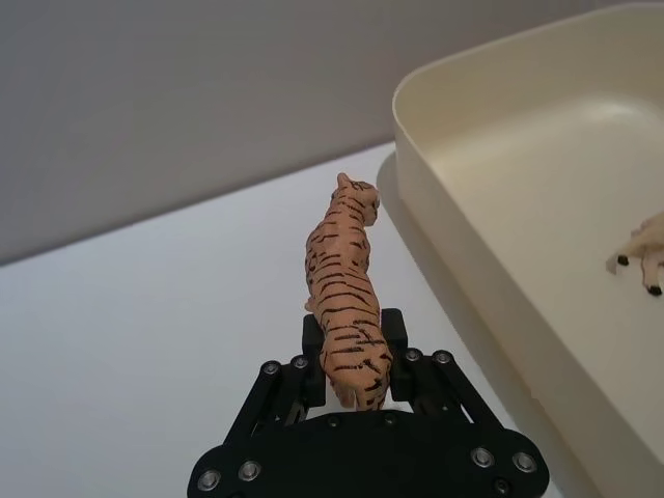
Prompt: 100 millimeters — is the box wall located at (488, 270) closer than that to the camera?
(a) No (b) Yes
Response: (a) No

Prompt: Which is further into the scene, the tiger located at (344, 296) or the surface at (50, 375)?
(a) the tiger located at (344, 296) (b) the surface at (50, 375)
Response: (b) the surface at (50, 375)

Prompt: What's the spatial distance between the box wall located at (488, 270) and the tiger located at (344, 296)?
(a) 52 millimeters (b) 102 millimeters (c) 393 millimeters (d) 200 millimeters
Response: (b) 102 millimeters

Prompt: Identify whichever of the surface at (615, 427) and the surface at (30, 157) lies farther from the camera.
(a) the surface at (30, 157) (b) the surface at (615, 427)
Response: (a) the surface at (30, 157)

